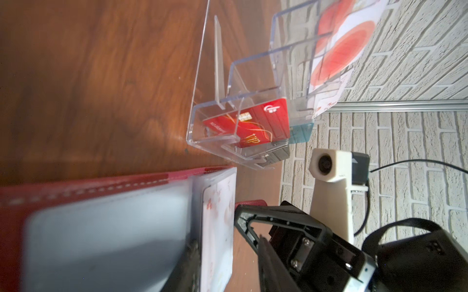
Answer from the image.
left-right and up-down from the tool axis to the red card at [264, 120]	right by 2.6 cm, up by 5.5 cm
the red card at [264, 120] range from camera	11.5 cm
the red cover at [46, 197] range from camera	4.4 cm
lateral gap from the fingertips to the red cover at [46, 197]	left by 4.9 cm
